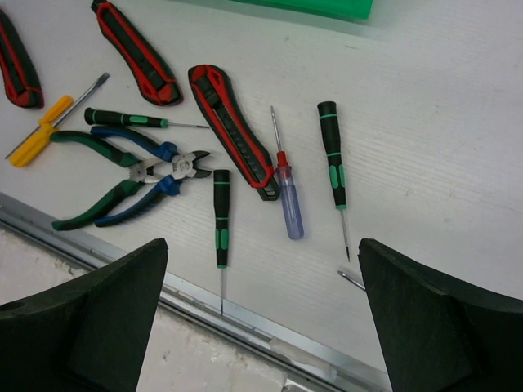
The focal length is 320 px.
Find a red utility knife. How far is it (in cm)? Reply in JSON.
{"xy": [155, 77], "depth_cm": 32.8}
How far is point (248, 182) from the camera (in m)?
0.30
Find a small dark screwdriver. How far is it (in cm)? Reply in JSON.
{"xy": [95, 118], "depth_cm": 34.8}
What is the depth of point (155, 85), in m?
0.33
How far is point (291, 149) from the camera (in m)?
0.31
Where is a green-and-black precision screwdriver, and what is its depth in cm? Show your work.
Position in the image: (222, 175)
Opposite edges: (222, 170), (222, 314)
Size in the image = 314 - 170 = 144 px
Real size ≈ 14.5 cm
Depth = focal length * real size / size in the image = 320 * 14.5 / 144 = 32.2 cm
